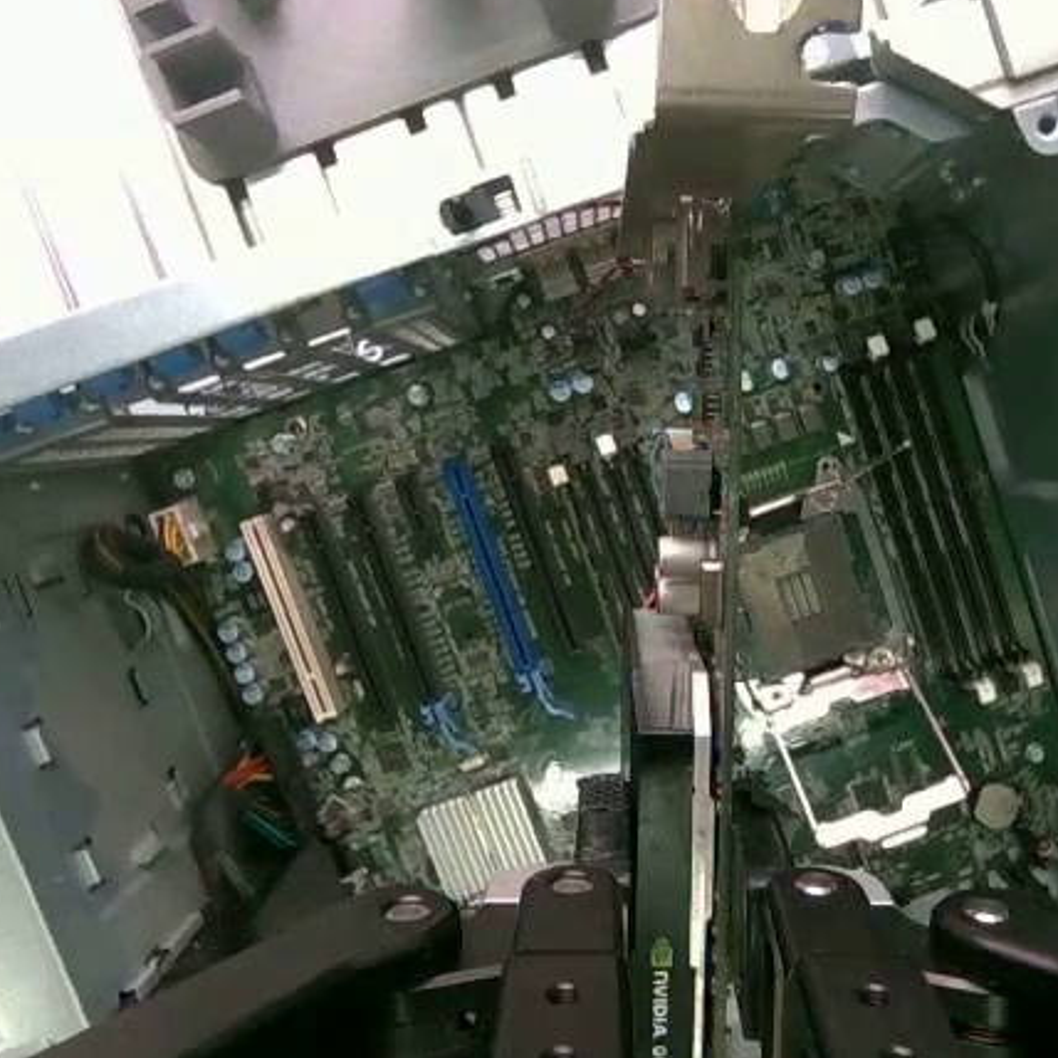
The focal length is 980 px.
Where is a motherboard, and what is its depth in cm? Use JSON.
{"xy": [431, 542], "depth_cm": 39.7}
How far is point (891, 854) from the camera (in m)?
0.413
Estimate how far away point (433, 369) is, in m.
0.393
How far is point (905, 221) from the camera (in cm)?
39.5
